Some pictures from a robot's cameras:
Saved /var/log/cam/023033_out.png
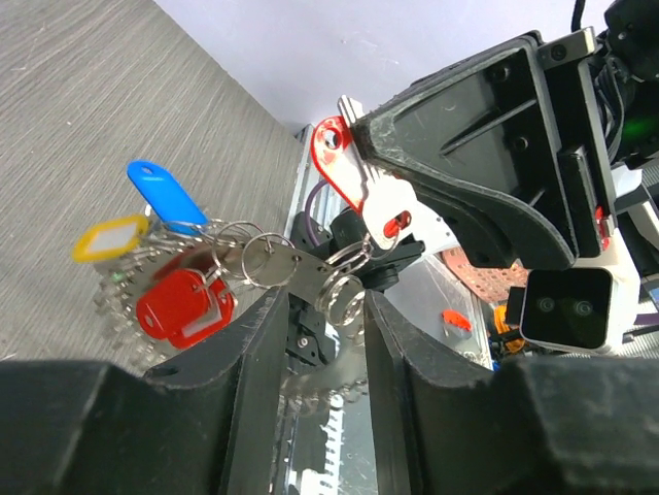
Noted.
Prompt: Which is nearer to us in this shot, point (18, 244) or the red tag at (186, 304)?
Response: Pretty sure it's the red tag at (186, 304).

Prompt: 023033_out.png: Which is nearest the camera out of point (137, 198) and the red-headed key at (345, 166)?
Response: The red-headed key at (345, 166) is nearer the lens.

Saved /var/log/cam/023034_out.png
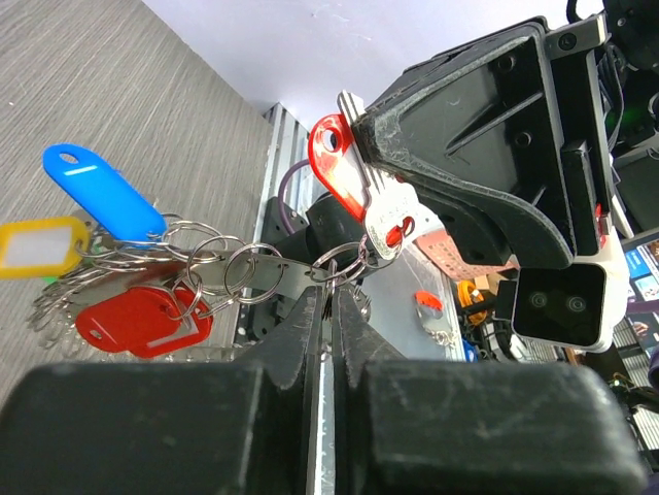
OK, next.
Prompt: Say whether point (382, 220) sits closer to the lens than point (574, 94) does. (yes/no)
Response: Yes

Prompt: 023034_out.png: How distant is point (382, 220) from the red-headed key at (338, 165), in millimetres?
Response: Approximately 24 millimeters.

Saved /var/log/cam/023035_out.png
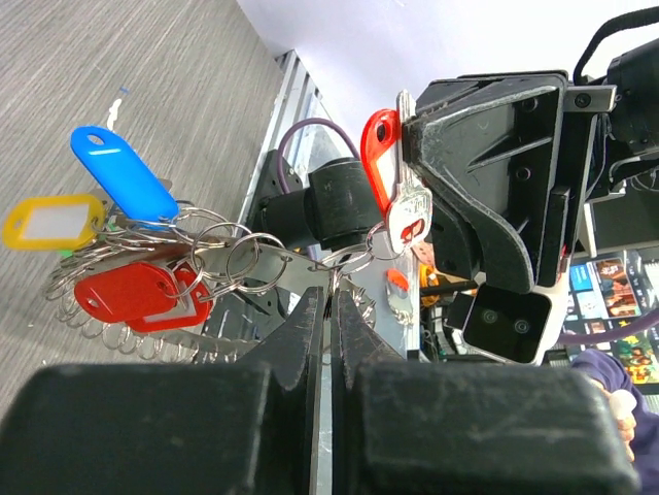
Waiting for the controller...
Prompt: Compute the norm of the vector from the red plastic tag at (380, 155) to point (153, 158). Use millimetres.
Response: About 277 millimeters apart.

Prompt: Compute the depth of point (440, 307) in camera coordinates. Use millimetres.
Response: Its depth is about 3964 millimeters.

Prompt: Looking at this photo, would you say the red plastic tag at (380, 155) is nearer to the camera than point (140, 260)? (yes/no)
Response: Yes

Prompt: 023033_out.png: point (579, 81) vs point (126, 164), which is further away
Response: Farther: point (126, 164)

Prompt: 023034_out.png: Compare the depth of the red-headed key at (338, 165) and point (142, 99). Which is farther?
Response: The more distant is point (142, 99).

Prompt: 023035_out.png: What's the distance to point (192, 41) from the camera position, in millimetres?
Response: About 416 millimeters.

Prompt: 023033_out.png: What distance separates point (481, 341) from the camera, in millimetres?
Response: Somewhere near 867 millimeters.

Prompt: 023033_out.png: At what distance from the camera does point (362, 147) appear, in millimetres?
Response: Roughly 132 millimeters.

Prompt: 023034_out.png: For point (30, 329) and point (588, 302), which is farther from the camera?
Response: Point (30, 329), I'd say.

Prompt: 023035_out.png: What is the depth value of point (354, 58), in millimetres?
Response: Approximately 623 millimeters.

